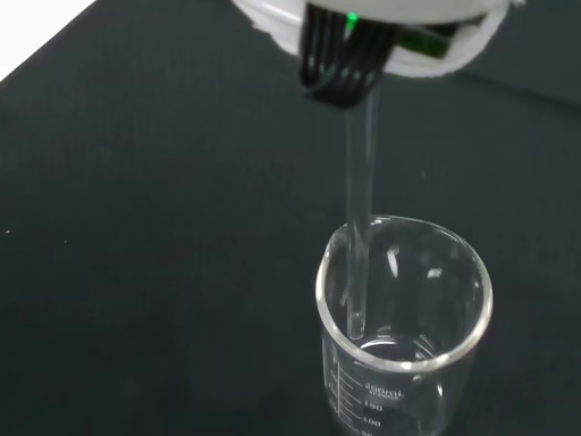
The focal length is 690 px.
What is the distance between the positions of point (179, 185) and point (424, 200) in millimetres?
151

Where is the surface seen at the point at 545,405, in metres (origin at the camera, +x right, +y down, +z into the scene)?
(0.122, 0.090, 0.333)

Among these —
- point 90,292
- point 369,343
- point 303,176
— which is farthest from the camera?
point 303,176

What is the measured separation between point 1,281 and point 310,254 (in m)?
0.173

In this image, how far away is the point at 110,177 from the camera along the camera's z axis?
1.440 ft

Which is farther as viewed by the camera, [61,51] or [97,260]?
[61,51]

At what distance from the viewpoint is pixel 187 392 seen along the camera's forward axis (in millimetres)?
349

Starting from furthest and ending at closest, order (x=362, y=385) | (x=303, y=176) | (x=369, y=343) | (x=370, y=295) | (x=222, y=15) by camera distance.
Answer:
(x=222, y=15) → (x=303, y=176) → (x=369, y=343) → (x=370, y=295) → (x=362, y=385)

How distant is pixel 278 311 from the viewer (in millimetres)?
373

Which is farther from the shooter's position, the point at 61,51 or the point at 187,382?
the point at 61,51

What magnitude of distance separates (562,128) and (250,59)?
22.0 centimetres

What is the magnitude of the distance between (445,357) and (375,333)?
9.4cm

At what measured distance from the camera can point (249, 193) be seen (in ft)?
1.393

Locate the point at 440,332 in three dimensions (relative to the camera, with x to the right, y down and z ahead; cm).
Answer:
(6.9, 5.2, 31.6)

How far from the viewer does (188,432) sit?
33.6 centimetres

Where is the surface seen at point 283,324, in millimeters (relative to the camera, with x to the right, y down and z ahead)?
(-4, 57, 369)

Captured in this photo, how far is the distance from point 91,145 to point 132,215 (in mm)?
68

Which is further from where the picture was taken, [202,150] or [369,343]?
[202,150]

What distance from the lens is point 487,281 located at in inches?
10.40

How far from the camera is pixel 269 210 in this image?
0.416 metres

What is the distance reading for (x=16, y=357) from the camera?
0.367m

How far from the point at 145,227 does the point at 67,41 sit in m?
0.194

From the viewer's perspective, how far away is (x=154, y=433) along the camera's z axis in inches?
13.27
